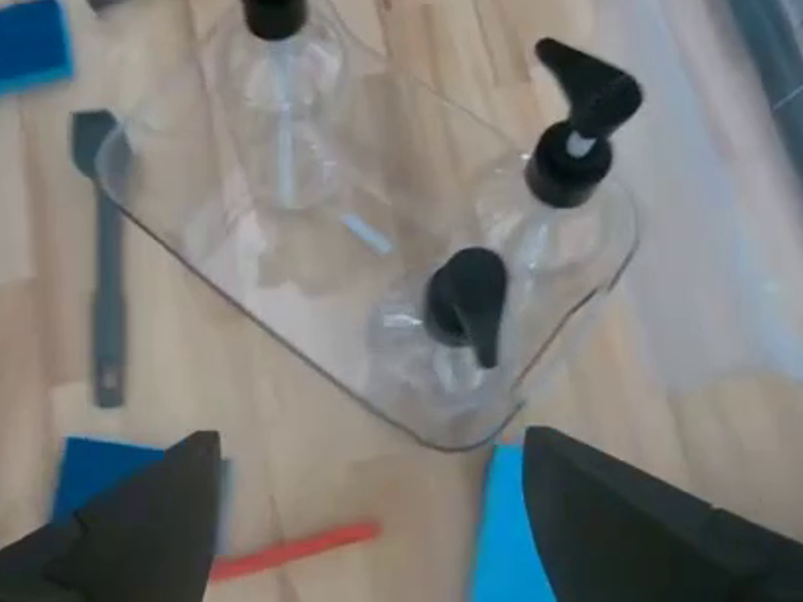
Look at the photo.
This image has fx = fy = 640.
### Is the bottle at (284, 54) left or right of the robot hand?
left

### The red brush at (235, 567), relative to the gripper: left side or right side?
left

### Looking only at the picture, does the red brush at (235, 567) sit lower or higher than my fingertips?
lower

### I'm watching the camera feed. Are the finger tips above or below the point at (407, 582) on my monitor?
above

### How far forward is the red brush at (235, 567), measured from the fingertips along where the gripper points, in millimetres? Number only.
214

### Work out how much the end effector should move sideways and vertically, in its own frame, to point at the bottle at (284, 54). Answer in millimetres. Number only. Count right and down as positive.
[-26, -80]

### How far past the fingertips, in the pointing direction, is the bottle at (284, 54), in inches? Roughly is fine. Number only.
9

